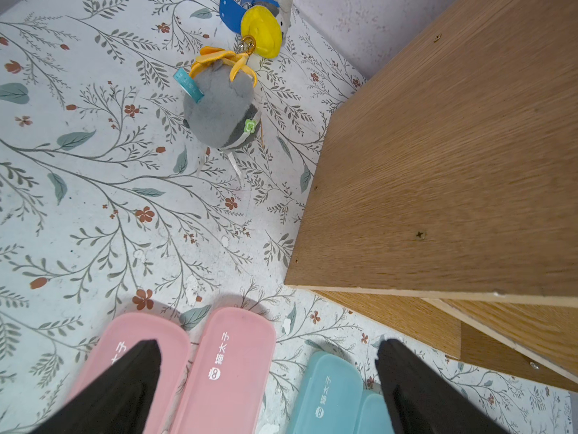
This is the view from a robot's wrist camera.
Tell me how to nudge the arm so it's aiming right at the frosted pink pencil case at (228, 377).
43 mm left and 137 mm down, roughly.
I need to point straight at the teal case at (326, 415). How much left/right, how much up/down?
It needs 56 mm right and 211 mm down.
Along the approach vector, what's the offset from the TCP to the frosted pink pencil case at (228, 377)?
74 mm in the pointing direction.
